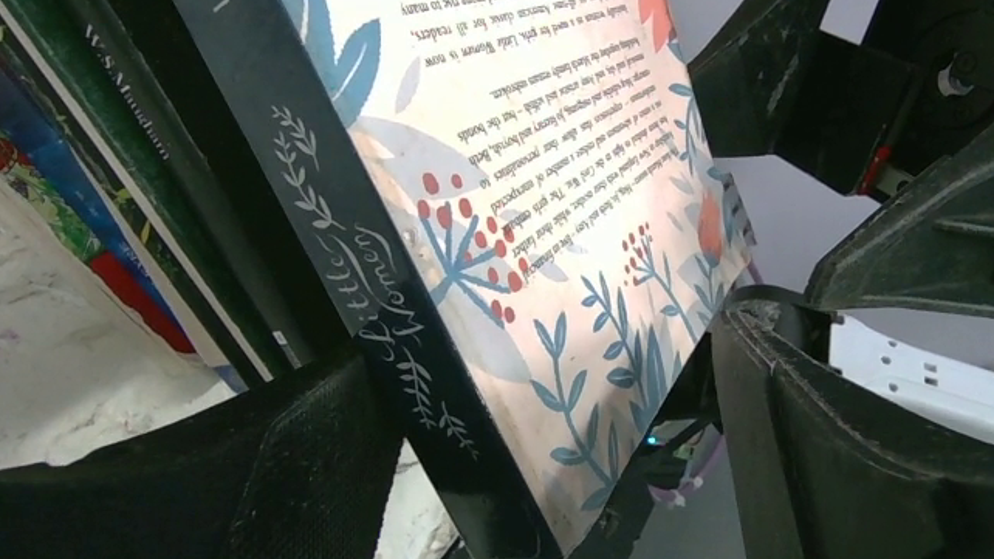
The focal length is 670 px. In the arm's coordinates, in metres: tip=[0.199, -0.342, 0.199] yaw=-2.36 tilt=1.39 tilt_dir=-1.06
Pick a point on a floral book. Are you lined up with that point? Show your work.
Floral book: pixel (425, 10)
Where the gripper would land if lowered vertically: (160, 396)
Error right in the image: about -0.053 m (measured in the arm's xy plane; from this camera angle, the point appears right of the landing spot)
Error up in the image: about 0.046 m
Image right, in the arm's axes = (cos(yaw), sin(yaw)) = (cos(-2.36), sin(-2.36)) = (-0.710, -0.704)
Image up, in the arm's axes = (-sin(yaw), cos(yaw)) = (0.704, -0.710)
Move = error right * image right + error up * image up = -0.053 * (-0.710, -0.704) + 0.046 * (0.704, -0.710) = (0.070, 0.005) m
New position = tip + move = (0.199, -0.342) + (0.070, 0.005) = (0.269, -0.337) m
Length of the move = sqrt(0.070^2 + 0.005^2) = 0.070 m
Lined up (within 0.02 m)? 0.070 >= 0.02, so no
